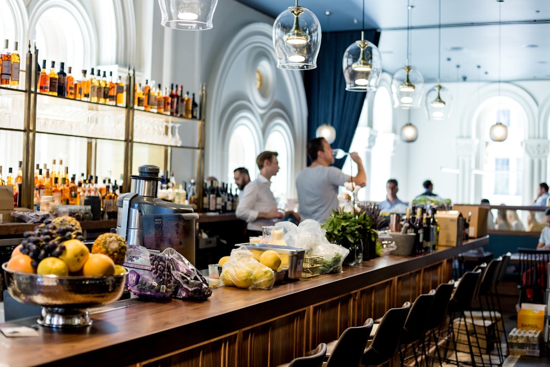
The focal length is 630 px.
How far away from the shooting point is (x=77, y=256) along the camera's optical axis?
1837 millimetres

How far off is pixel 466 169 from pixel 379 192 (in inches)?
88.6

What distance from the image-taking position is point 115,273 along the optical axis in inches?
76.9

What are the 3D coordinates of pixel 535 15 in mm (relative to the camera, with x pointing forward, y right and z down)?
(8391, 3473, -2245)

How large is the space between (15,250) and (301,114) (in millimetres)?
8273

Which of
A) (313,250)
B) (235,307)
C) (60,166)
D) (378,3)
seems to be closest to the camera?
(235,307)

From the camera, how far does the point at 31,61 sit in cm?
460

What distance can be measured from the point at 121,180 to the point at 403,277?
2836 mm

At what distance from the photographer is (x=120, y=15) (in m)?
6.29

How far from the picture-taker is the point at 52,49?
19.5 feet

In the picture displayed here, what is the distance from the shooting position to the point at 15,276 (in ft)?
5.96

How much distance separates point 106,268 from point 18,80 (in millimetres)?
3211

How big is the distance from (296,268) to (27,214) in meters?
2.25

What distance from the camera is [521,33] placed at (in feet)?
31.1

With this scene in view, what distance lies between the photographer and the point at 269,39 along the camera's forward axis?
892 centimetres

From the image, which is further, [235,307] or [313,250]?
[313,250]

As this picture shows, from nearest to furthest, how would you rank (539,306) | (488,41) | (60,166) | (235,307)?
(235,307) < (60,166) < (539,306) < (488,41)

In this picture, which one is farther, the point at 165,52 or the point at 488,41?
the point at 488,41

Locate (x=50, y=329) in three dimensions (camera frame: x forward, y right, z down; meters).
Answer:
(1.87, -0.67, 0.43)

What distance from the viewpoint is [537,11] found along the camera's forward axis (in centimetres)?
816

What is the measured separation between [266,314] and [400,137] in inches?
487

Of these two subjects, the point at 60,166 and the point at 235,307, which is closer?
the point at 235,307

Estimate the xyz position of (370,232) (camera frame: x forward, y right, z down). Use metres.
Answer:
(4.02, 0.61, 0.31)
